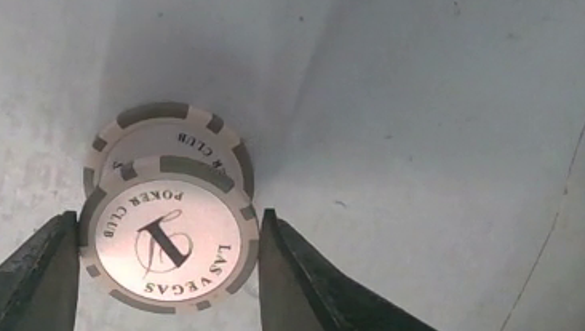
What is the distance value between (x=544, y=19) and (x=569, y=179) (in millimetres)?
40

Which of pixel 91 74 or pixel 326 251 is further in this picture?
pixel 326 251

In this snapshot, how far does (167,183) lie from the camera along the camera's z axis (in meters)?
0.133

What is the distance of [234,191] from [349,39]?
4.1 centimetres

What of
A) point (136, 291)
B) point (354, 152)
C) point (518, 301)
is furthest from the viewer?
point (518, 301)

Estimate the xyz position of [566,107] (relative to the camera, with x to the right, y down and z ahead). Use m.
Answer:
(0.059, -0.013, 0.162)

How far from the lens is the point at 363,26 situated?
0.488ft

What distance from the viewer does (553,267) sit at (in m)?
0.182

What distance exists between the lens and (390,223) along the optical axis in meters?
0.172

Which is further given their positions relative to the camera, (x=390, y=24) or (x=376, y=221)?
(x=376, y=221)

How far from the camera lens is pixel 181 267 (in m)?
0.139

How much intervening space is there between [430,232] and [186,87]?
69 mm

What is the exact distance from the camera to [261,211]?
0.167 m

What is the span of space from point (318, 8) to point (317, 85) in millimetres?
17

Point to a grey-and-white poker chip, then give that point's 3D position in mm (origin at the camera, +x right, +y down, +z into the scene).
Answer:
[165,250], at (-26, 17, 137)

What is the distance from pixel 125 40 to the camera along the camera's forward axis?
0.476 feet

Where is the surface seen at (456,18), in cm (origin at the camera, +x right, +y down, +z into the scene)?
(3.3, -3.1, 15.0)

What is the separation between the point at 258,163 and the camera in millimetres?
161
